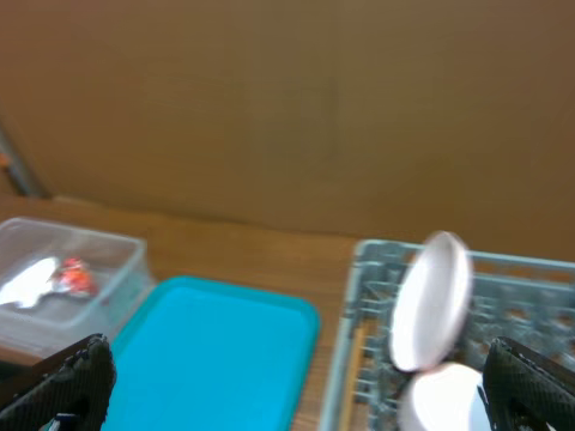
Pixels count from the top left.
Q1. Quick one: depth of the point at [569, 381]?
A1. I'd say 6.8 centimetres.

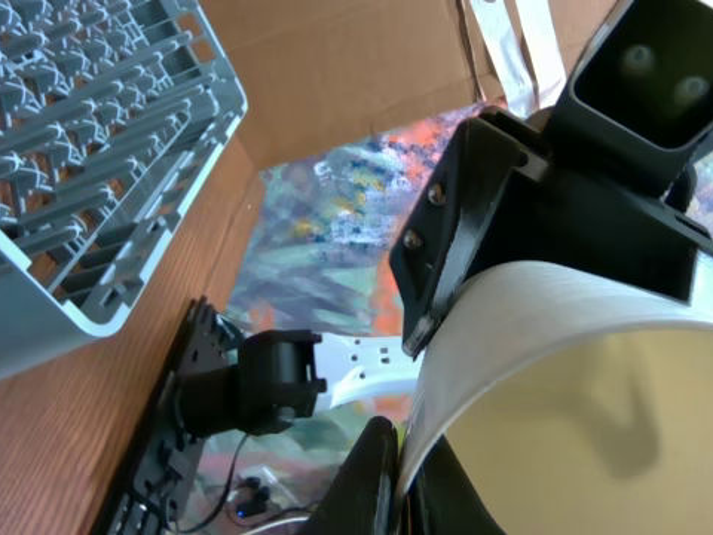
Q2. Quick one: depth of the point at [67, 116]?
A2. I'd say 45.4 centimetres.

